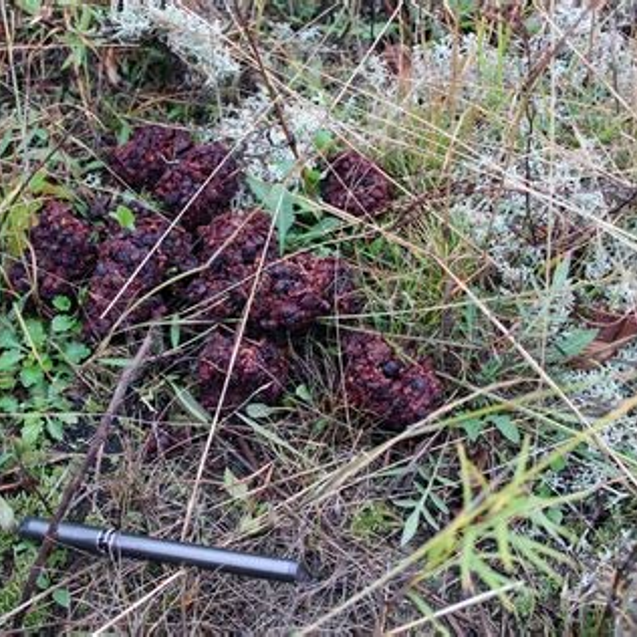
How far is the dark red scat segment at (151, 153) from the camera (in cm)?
54.7
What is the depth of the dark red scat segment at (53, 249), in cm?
51.3
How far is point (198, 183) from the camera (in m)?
0.533
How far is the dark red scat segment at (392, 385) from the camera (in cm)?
46.9
